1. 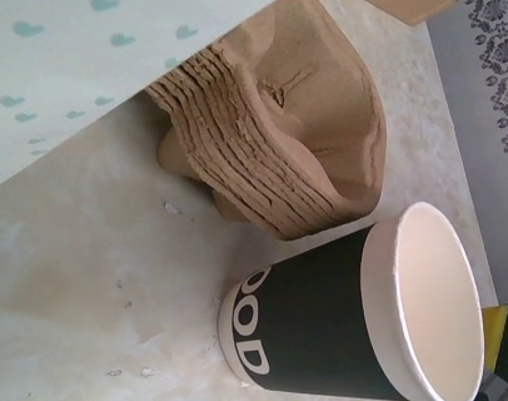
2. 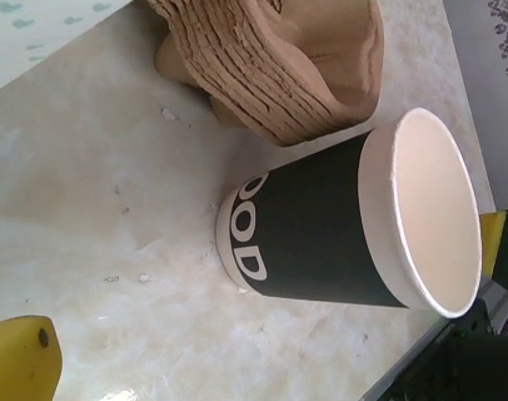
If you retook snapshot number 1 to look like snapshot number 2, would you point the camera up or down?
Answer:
down
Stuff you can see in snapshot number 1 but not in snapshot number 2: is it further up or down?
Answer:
up
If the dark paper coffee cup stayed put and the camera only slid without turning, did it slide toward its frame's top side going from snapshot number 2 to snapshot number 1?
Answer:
yes
